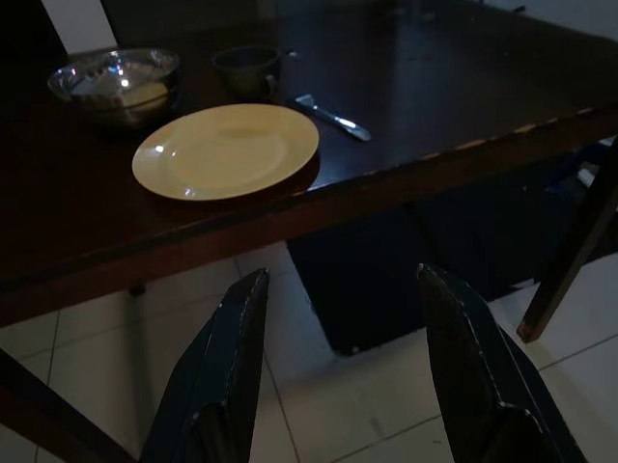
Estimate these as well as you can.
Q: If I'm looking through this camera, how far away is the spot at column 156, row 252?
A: 0.370 m
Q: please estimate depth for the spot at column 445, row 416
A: 0.087 m
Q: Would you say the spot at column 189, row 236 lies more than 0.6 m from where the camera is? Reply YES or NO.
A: NO
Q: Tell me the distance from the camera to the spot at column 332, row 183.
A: 0.399 m
